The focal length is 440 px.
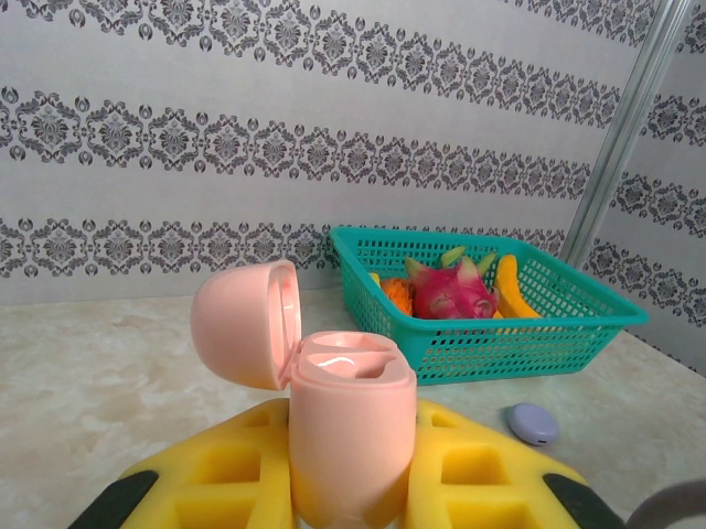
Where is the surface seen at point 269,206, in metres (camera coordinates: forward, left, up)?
(0.578, 0.101, 0.082)

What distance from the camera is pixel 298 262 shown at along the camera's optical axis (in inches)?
24.91

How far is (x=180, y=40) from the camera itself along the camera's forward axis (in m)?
0.457

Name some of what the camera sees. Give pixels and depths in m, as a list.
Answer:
- open pink case [351, 441]: 0.064 m

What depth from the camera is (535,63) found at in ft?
2.167

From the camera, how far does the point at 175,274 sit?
56.3 cm

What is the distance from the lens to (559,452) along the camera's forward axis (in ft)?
1.408

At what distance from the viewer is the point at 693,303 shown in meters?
0.703

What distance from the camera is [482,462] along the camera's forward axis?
0.070 meters

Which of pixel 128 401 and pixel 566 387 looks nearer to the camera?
pixel 128 401

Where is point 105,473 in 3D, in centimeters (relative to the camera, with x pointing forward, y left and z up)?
(32.5, 18.2, -15.5)

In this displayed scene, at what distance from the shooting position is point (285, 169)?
22.26 inches

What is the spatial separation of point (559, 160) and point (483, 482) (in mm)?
821

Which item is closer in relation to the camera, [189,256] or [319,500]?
[319,500]

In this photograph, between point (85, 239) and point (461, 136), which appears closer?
point (85, 239)

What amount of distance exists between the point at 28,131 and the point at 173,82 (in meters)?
0.153

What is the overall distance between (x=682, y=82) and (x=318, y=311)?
70.6 centimetres

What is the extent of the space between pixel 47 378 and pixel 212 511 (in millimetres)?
436
